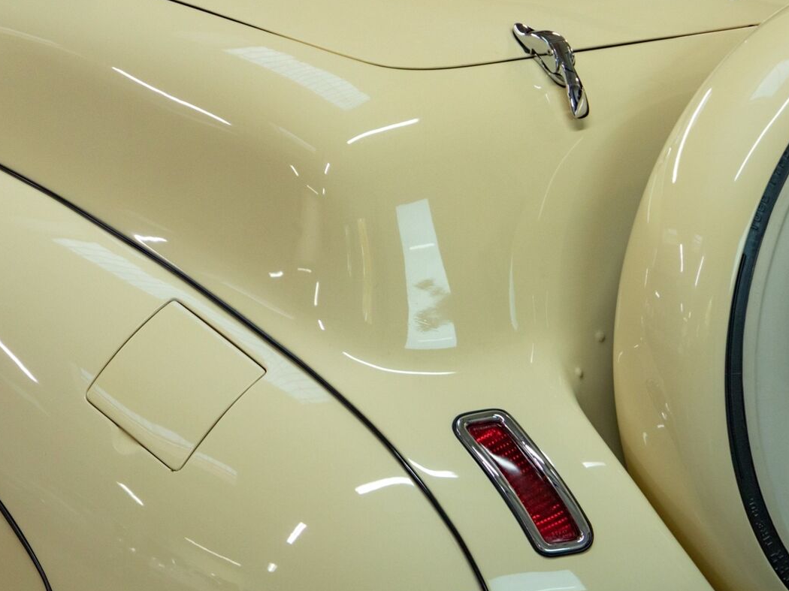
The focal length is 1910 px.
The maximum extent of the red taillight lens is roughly 0.2 m.
